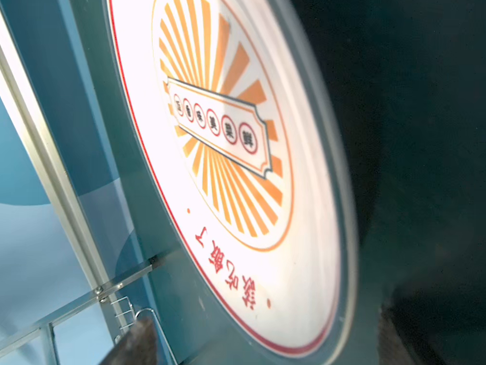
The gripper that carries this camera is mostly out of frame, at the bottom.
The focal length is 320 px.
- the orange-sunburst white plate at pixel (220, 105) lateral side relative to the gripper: left
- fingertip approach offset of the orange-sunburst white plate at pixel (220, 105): 6.1 centimeters
